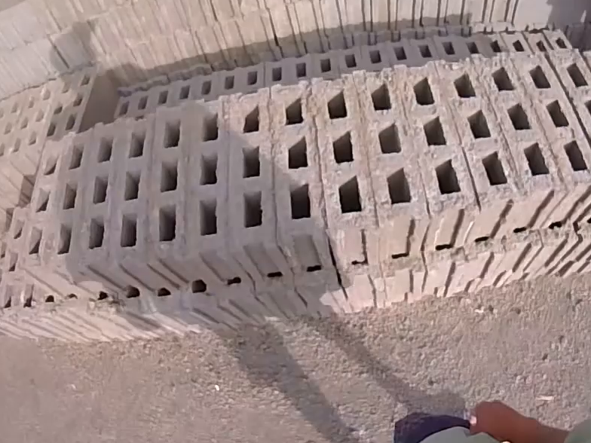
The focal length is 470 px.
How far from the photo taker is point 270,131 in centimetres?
100.7

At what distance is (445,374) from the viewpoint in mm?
1315

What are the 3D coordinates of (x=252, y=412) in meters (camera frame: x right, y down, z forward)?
(-0.151, 0.605, 1.387)

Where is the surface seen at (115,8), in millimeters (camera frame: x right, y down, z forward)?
(-721, -816, 1567)

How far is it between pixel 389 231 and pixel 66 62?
160.9 centimetres

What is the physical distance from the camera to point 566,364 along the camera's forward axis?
1231mm

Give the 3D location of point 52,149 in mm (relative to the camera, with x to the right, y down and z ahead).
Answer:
(-684, -202, 1158)

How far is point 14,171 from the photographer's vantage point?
1.66 m

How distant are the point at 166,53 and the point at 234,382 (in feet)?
4.30

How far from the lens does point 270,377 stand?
1.43m

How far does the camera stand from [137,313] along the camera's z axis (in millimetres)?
1168

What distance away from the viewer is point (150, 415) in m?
1.45

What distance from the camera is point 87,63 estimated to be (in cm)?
176.8

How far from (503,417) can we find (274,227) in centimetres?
54.6

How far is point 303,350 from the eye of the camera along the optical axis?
4.719ft
